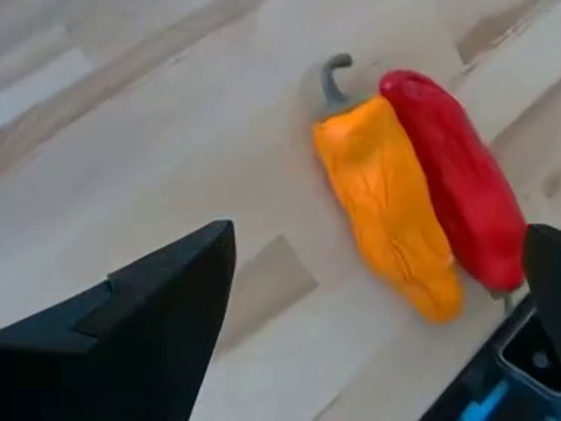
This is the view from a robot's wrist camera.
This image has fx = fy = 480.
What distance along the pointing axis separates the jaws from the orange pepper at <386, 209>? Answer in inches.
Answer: Close to 3.1 in.
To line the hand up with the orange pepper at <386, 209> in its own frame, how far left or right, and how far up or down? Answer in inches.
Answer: It's 0.2 in right and 1.1 in down in the gripper's frame.
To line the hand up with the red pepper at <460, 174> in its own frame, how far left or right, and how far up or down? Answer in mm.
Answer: The alignment correction needed for the red pepper at <460, 174> in the gripper frame is 40 mm right and 20 mm down.
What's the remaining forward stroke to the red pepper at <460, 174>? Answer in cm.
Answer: The red pepper at <460, 174> is 9.8 cm ahead.
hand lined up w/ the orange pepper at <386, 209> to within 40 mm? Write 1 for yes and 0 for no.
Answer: 1
